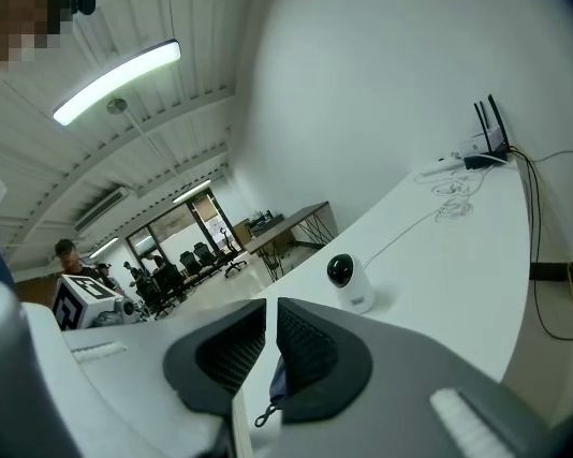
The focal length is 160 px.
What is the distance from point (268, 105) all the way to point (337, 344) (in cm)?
202.8

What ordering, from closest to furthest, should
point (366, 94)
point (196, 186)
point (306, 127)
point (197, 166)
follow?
point (366, 94) < point (306, 127) < point (197, 166) < point (196, 186)

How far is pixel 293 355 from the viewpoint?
91mm

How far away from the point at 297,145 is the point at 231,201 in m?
3.26

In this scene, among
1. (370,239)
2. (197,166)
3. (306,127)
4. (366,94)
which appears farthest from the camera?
(197,166)

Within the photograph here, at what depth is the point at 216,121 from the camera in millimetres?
2425

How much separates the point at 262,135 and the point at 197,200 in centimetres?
292.4

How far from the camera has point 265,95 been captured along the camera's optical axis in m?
1.43

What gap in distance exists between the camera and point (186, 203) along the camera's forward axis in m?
3.90

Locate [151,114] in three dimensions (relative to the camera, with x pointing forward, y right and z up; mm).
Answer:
(1409, -1733, 1484)

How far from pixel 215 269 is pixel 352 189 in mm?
4231

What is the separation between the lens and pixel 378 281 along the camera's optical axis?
0.33m

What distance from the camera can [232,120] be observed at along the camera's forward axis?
245.5 cm

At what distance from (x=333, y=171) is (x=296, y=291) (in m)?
1.23

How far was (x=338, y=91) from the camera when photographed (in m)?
0.87

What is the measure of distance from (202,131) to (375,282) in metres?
3.35

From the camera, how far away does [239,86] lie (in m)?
1.65

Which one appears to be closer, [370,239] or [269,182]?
[370,239]

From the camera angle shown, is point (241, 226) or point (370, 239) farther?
point (241, 226)

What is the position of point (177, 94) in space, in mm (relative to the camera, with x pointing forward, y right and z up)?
(1412, -1362, 1700)

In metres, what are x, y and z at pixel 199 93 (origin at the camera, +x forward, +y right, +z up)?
(1.622, -1.177, 1.855)

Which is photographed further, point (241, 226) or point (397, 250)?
point (241, 226)

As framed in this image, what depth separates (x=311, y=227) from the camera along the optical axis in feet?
7.06
